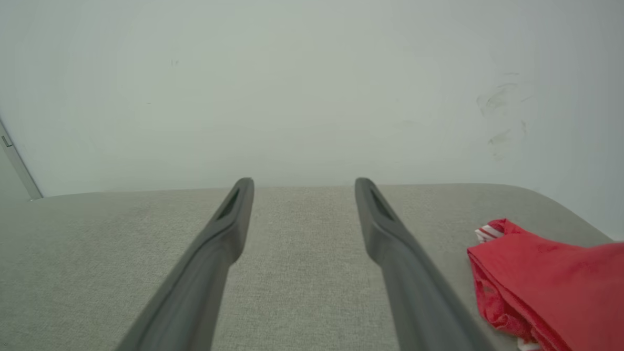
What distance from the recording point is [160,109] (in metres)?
0.66

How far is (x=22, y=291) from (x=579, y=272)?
58.6 centimetres

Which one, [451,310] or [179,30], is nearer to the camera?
[451,310]

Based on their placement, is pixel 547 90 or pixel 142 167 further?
pixel 142 167

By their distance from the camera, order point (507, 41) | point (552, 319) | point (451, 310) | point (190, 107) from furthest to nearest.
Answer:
point (190, 107)
point (507, 41)
point (552, 319)
point (451, 310)

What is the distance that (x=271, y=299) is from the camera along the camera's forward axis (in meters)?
0.26

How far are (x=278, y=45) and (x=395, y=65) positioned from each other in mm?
260

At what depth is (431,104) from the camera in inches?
23.04

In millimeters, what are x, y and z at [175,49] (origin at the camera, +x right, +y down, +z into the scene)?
(-325, -301, 589)

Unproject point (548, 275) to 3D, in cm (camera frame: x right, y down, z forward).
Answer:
(20.9, 8.8, 22.8)

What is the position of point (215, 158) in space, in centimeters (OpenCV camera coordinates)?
(-26.5, -4.7, 69.6)

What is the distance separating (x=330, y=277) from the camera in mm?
275

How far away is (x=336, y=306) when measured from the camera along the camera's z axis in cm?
24.5

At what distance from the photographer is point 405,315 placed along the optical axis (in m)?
0.07

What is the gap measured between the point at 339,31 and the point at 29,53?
0.84 m

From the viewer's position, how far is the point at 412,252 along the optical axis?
0.07 m

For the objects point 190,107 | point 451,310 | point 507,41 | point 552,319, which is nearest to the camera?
point 451,310

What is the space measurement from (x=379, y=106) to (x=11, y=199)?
1185 millimetres

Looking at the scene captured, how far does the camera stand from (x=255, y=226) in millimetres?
366

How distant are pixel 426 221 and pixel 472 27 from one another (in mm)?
428

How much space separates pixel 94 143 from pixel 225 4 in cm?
56.4

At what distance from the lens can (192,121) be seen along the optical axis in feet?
2.16

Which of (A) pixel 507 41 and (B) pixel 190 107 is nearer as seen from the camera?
(A) pixel 507 41
